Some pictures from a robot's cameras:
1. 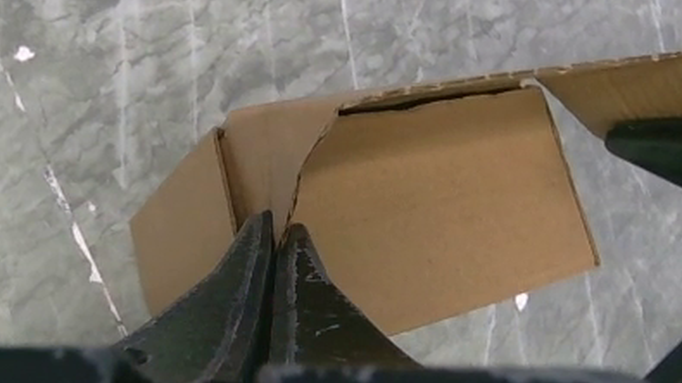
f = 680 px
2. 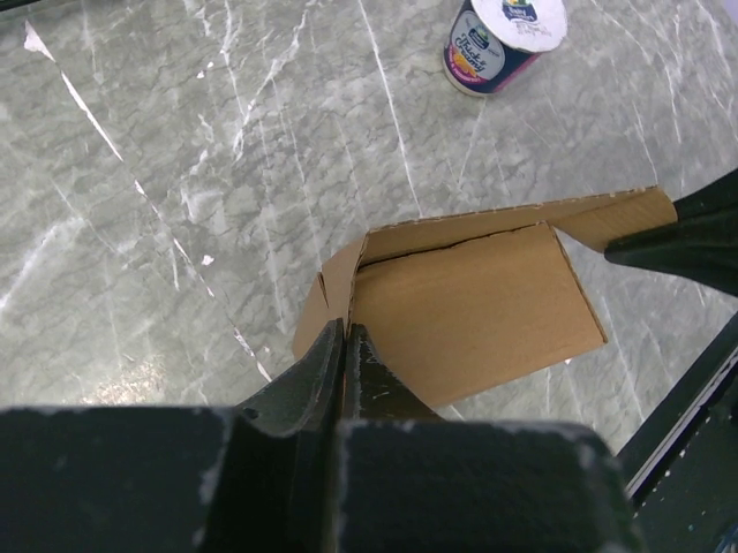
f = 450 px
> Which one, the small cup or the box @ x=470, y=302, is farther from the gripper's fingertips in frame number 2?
The small cup.
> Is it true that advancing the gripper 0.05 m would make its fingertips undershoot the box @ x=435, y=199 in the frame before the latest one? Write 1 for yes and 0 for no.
0
